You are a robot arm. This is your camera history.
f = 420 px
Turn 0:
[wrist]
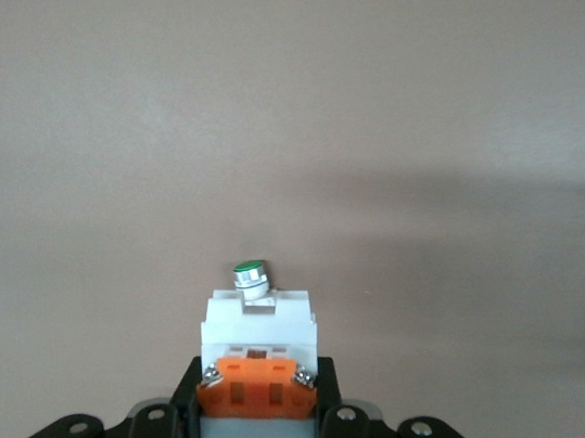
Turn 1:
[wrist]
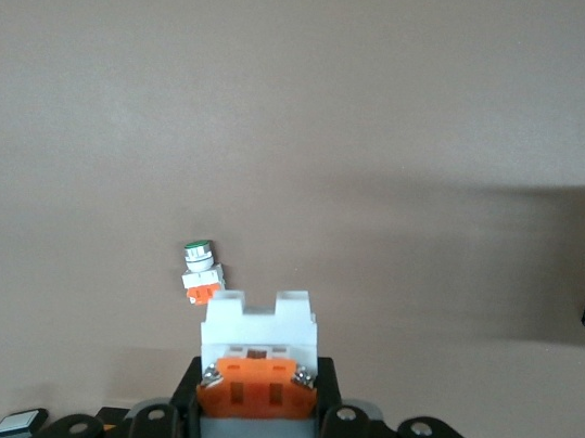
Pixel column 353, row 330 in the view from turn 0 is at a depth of 383 millimeters.
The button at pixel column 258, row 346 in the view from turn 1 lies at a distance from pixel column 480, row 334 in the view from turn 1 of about 406 millimeters.
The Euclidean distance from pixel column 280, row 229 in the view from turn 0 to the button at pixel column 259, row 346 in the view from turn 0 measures 235 millimeters.
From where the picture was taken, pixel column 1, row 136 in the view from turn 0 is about 365 millimeters away.
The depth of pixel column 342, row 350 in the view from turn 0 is 386 millimeters.
